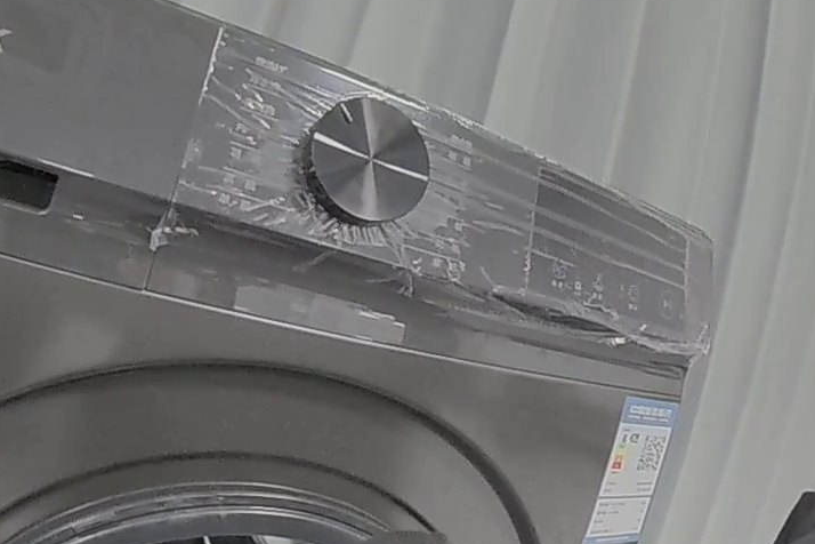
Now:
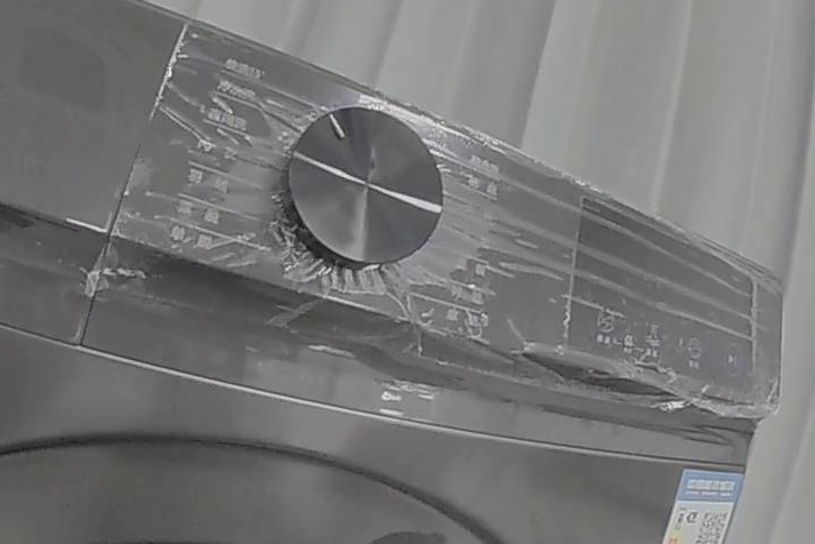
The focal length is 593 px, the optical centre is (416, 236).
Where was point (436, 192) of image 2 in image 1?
[424, 165]
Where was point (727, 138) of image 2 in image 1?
[680, 107]
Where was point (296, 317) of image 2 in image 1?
[314, 264]
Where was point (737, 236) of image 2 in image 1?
[686, 194]
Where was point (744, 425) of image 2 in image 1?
[679, 360]
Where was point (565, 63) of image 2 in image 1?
[528, 35]
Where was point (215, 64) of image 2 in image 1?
[247, 61]
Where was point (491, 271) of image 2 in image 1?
[467, 227]
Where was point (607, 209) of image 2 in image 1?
[562, 178]
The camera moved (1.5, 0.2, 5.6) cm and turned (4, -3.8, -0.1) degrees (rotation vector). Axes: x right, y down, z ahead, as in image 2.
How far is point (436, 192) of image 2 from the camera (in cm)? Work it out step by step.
In image 1: (424, 165)
Lens distortion: small
Corrected for the turn = (424, 165) rotated by (-4, 3.8, 0.1) degrees = (463, 207)
Shift in x = 463 - 436 = 27 px
Pixels from centre = 463 - 416 = 47 px
Depth = (focal length * move right - pixels from centre * move ahead) / shift = (593 * 1.5 - 47 * 5.6) / 27 = (889.5 - 263.2) / 27 = 626.3 / 27 = 23.2 cm
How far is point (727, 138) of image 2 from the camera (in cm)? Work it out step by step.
In image 1: (680, 107)
Lens distortion: too large to triangulate
Depth by eye ≈ 90.6 cm
